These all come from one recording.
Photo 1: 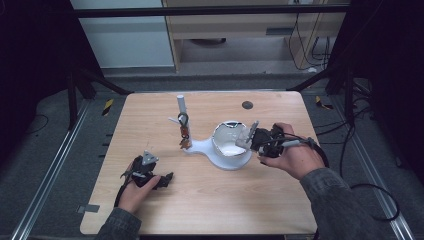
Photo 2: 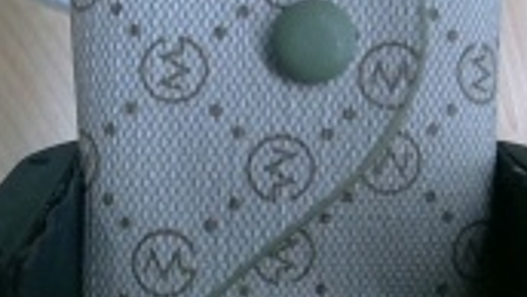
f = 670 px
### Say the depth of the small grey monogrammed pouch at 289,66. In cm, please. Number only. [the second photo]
8.0

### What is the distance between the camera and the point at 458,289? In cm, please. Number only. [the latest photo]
8.8

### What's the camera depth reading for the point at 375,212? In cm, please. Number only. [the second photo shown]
8.5

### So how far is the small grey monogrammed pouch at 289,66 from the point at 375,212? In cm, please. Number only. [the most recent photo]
2.2

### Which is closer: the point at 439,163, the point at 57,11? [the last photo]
point at 439,163

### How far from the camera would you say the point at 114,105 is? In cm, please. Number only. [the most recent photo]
8.0

